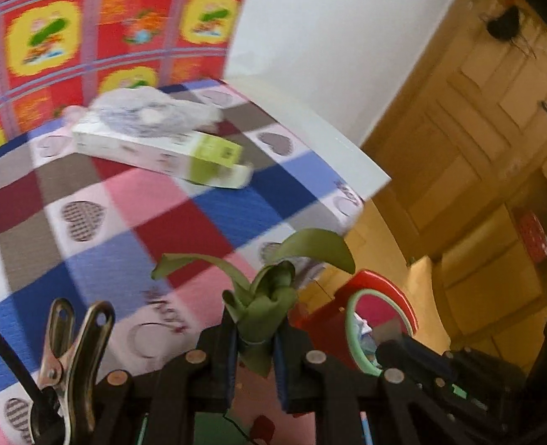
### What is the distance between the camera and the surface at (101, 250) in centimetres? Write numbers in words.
twenty centimetres

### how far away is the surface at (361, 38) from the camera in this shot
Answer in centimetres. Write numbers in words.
seventy-one centimetres

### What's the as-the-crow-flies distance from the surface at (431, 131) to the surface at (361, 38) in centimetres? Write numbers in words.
eighty-six centimetres

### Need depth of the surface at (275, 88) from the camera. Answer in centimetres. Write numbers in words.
fifty-four centimetres

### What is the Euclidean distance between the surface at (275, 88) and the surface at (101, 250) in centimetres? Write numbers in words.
fifty-one centimetres

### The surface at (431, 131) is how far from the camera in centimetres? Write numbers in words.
one hundred twenty-seven centimetres

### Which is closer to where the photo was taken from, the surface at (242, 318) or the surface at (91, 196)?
the surface at (242, 318)

